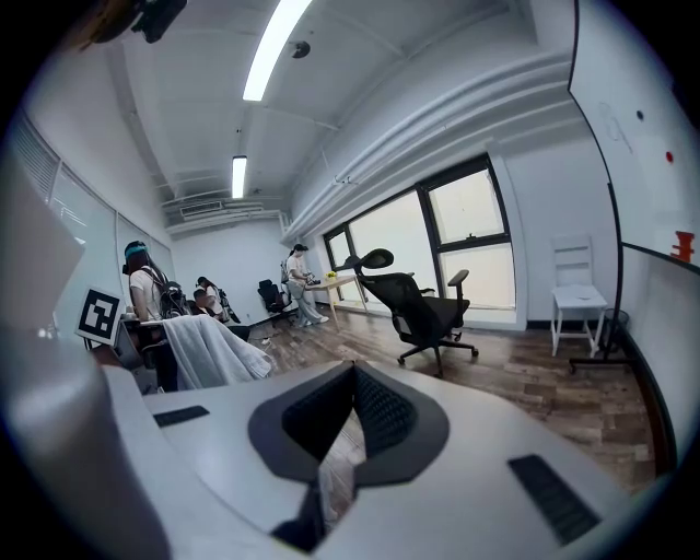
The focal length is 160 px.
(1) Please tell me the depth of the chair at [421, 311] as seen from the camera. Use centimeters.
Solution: 93.8 centimeters
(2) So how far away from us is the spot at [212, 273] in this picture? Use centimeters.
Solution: 313.7 centimeters
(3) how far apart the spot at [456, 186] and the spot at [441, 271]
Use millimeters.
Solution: 1038 millimeters
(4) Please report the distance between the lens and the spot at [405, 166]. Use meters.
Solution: 1.642 meters
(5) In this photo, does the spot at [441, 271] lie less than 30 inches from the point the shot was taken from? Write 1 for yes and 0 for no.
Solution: 0
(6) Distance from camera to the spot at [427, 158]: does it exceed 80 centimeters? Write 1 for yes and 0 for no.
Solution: 1
